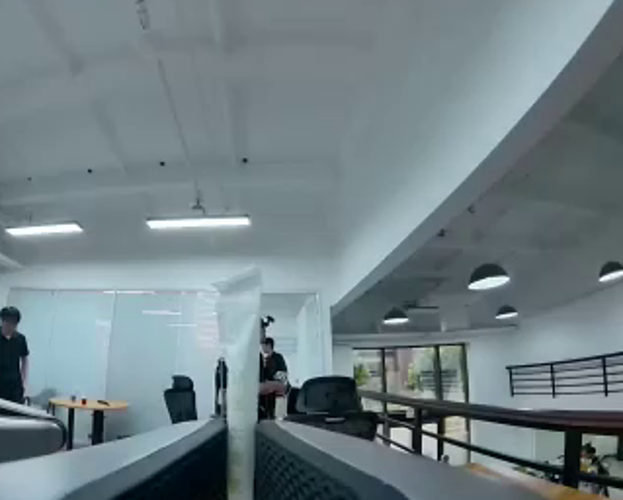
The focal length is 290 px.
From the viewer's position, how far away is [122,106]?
2.630m

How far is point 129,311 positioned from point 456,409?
4.255 m

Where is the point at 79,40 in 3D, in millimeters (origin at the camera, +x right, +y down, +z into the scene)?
(-1929, -1973, 1865)

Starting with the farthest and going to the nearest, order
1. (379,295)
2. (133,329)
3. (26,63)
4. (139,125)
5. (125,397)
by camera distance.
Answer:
1. (379,295)
2. (133,329)
3. (125,397)
4. (139,125)
5. (26,63)

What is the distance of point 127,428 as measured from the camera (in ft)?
10.341

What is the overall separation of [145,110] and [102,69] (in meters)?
0.636

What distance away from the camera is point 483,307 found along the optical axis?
6.582 m

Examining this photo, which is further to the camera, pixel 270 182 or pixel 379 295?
pixel 379 295

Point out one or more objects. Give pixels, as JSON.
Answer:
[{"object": "thin white paper strip", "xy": [237, 495]}]

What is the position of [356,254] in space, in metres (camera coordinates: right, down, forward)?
(0.515, 0.052, 3.429)

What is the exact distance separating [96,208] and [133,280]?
1.297m

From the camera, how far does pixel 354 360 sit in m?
6.898

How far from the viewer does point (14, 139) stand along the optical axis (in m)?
2.561

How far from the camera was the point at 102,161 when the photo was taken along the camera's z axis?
3.306m

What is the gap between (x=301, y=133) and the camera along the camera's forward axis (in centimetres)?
335.5

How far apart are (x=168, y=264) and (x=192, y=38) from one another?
10.320 feet

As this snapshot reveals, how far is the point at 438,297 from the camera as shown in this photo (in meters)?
6.416

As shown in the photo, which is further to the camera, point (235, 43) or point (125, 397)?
point (125, 397)
